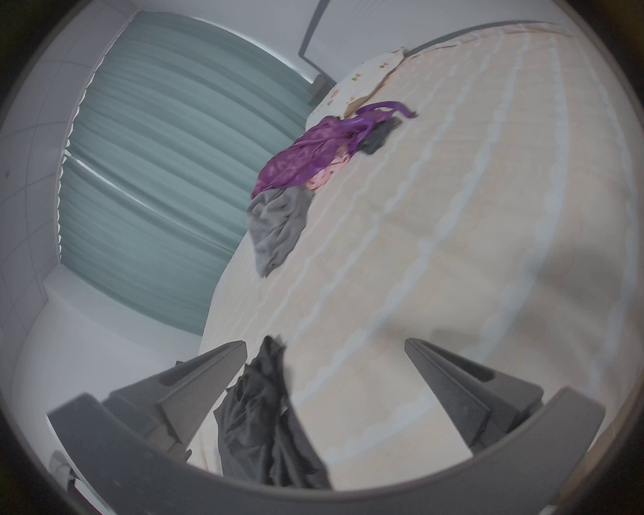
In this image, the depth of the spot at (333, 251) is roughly 25 centimetres.
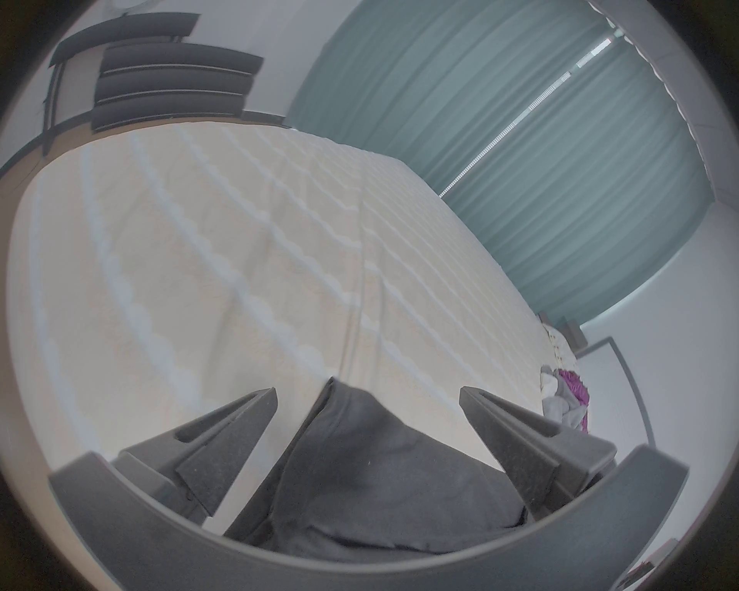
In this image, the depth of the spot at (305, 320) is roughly 17 centimetres.
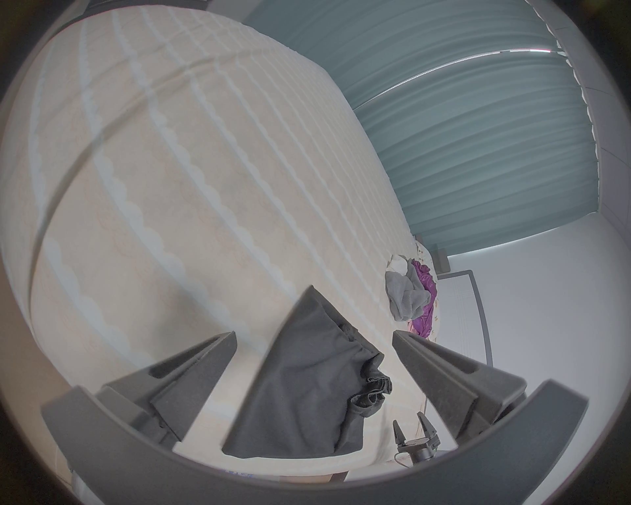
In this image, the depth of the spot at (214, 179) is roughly 17 centimetres.
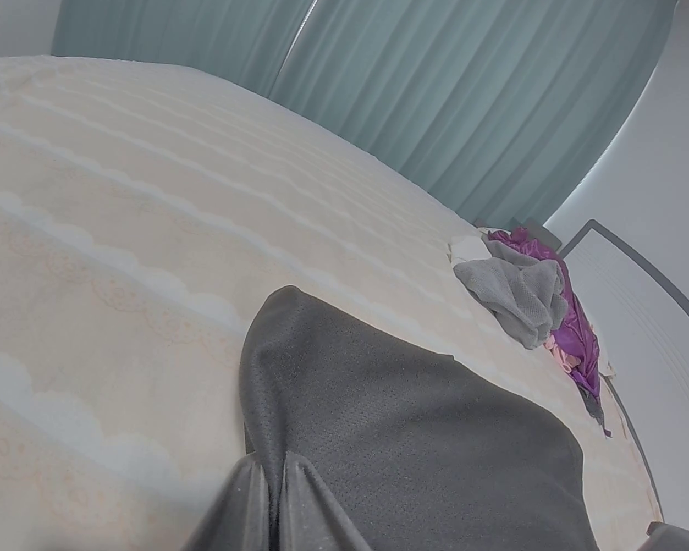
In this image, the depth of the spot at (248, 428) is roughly 9 centimetres.
